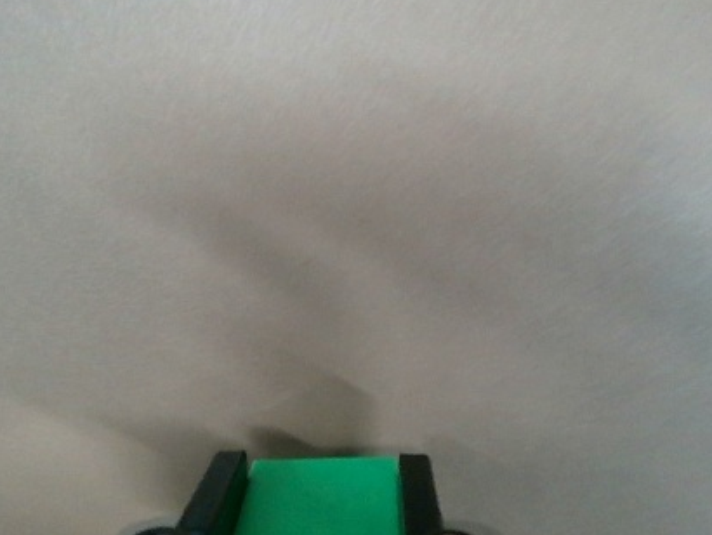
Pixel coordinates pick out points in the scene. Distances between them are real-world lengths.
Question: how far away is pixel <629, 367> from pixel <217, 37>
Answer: Approximately 12.4cm

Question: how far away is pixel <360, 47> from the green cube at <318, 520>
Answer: Approximately 9.9cm

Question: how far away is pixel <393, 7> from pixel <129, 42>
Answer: Approximately 5.7cm

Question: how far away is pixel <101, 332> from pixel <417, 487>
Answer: Approximately 8.5cm

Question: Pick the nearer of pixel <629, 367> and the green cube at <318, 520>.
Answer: The green cube at <318, 520>

